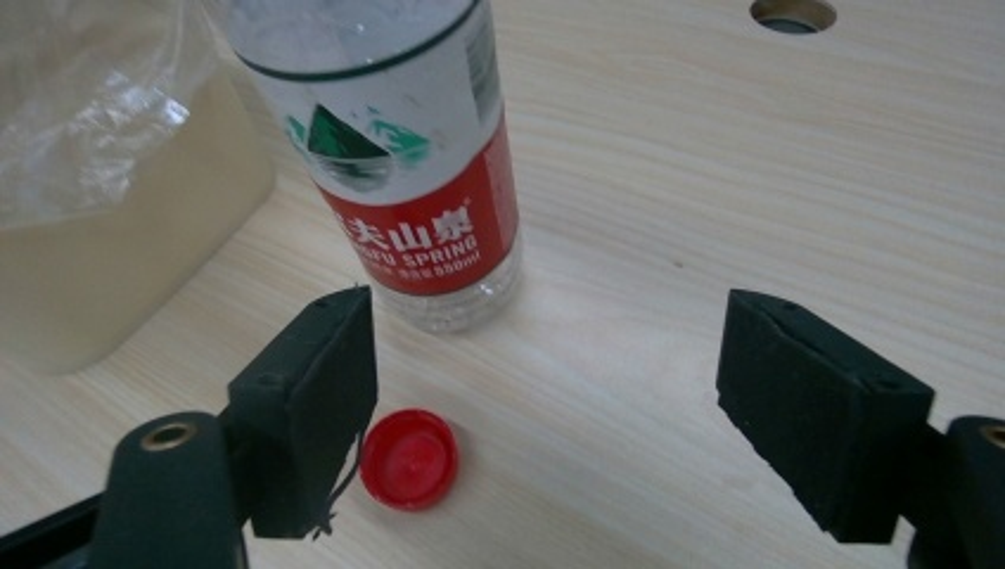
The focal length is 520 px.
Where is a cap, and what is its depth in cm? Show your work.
Position in the image: (408, 458)
Endpoints: (394, 508), (426, 411)
Size in the image = √((426 - 394)² + (508 - 411)²) = 102 px
True size ≈ 3.2 cm
Depth = focal length · true size / size in the image = 520 · 3.2 / 102 = 16.3 cm
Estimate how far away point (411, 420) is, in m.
0.180
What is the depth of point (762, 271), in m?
0.214
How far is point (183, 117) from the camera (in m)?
0.181
